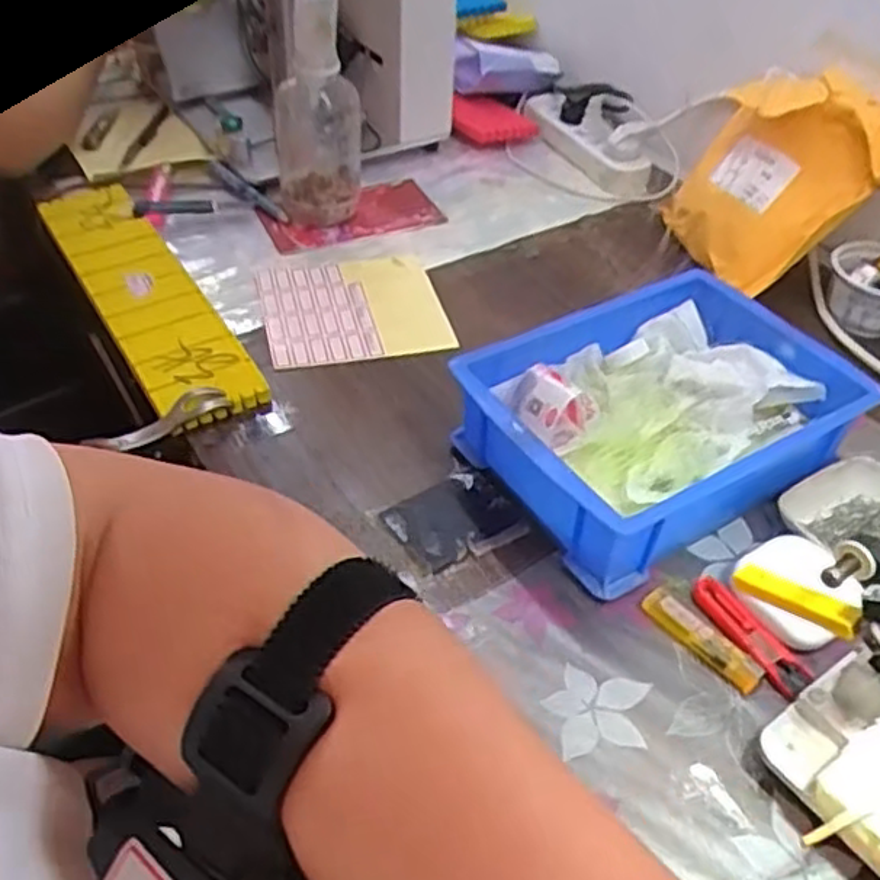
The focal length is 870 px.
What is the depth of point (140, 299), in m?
0.750
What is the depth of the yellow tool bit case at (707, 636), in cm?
50.9
